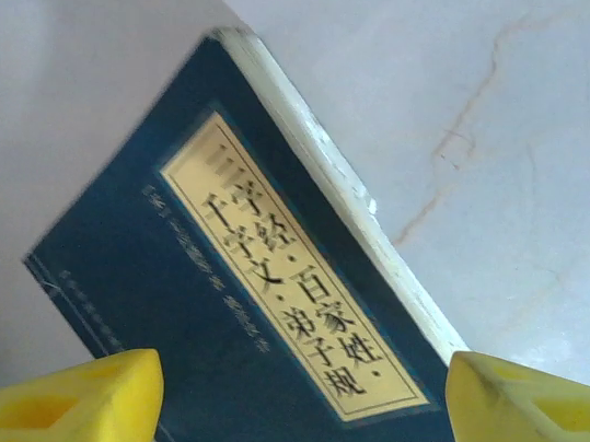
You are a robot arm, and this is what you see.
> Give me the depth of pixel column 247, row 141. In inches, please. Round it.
Its depth is about 4 in.
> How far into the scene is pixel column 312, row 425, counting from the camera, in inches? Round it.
I'd estimate 5 in.
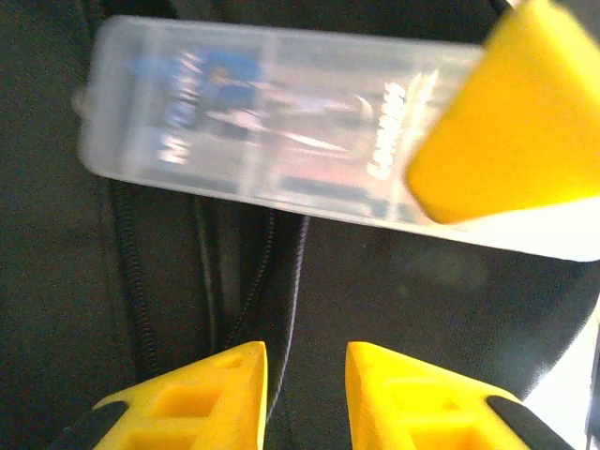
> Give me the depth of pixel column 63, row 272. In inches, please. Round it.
Its depth is about 6 in.
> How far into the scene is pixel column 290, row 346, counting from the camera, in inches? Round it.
I'd estimate 7 in.
